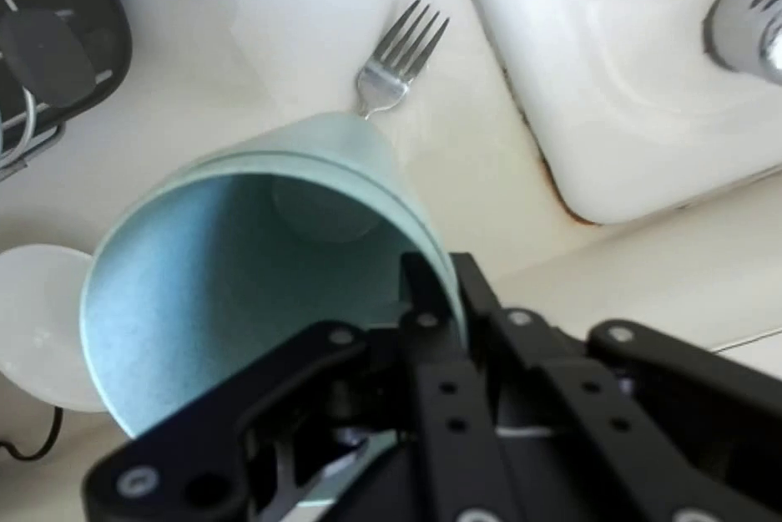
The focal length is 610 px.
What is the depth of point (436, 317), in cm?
12.9
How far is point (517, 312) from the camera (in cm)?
13.0
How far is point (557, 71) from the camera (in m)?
0.32
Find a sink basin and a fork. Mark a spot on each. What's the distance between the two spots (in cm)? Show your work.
Sink basin: at (663, 128), depth ≈ 32.9 cm
Fork: at (396, 61), depth ≈ 33.8 cm
Difference across the image ≈ 14.8 cm
Depth difference = 33.8 - 32.9 = 0.9 cm
Total distance = √(difference across the image² + depth difference²) = √(14.8² + 0.9²) = 14.8 cm
